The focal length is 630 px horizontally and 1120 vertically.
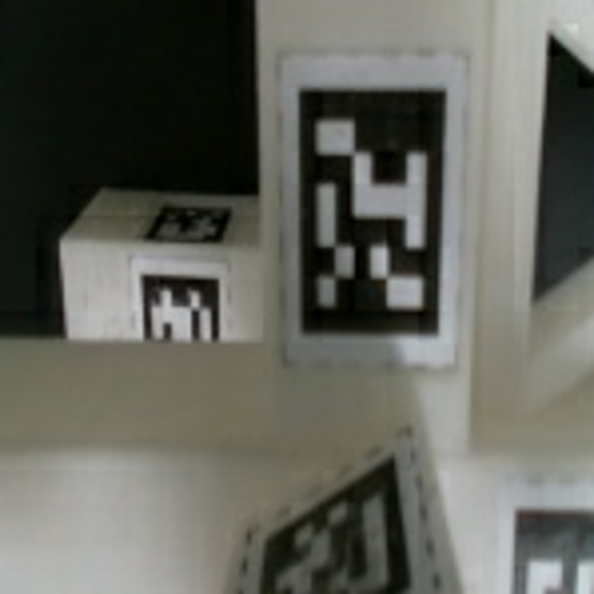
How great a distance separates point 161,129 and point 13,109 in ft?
0.140

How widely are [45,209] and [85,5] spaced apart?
1.43 inches

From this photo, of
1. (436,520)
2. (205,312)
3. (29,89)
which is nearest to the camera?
(436,520)

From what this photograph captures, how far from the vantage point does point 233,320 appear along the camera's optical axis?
162mm

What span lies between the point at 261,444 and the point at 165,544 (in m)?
0.017

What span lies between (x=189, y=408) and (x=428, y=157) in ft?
0.142

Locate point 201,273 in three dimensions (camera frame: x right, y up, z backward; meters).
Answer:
(-0.024, 0.003, -0.161)

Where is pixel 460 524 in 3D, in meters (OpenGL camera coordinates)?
(0.024, -0.019, -0.091)

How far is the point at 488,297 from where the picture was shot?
94 millimetres

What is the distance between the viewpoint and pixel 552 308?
0.334 feet

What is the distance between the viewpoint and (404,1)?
0.081m

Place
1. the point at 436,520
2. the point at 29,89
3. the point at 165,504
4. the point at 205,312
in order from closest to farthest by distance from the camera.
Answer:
the point at 436,520 < the point at 165,504 < the point at 205,312 < the point at 29,89

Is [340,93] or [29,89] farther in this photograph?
[29,89]

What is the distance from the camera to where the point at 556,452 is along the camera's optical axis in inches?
3.53

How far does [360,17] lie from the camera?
81mm

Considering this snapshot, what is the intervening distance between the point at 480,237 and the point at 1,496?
0.241 ft

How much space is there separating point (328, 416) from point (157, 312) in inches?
3.25

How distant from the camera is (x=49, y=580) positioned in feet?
0.313

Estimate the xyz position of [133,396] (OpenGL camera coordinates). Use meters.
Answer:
(-0.026, -0.009, -0.103)

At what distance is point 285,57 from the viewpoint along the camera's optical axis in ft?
0.271

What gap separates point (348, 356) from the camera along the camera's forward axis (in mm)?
89

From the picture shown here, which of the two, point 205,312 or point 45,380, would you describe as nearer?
point 45,380

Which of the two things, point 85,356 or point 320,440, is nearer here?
point 320,440
